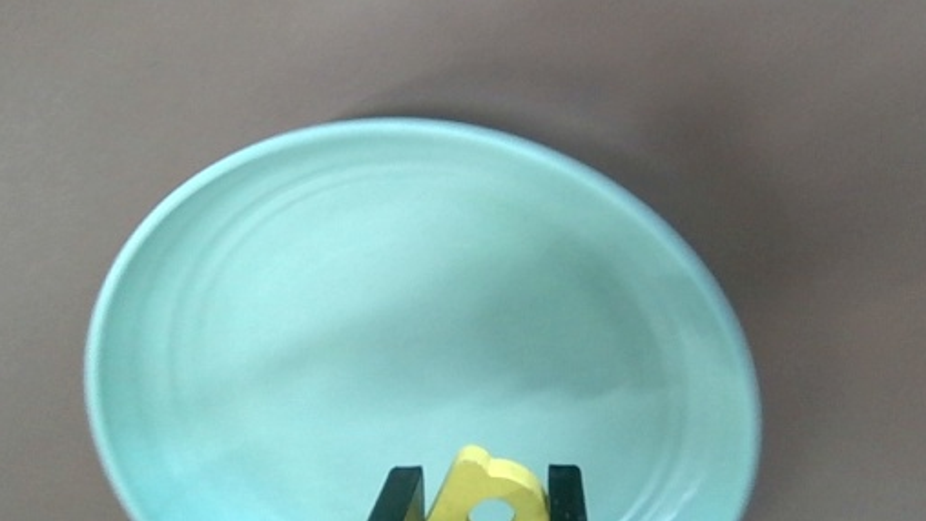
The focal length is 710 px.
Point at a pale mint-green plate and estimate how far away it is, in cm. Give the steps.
Position in the image: (365, 296)
Endpoints: (86, 356), (744, 347)
Size in the image = √((744 - 86)² + (356 - 347)²) = 658 px
True size ≈ 18.6 cm
Distance = focal length · true size / size in the image = 710 · 18.6 / 658 = 20.1 cm
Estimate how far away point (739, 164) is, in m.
0.198
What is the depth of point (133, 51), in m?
0.197
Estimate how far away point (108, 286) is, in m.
0.194
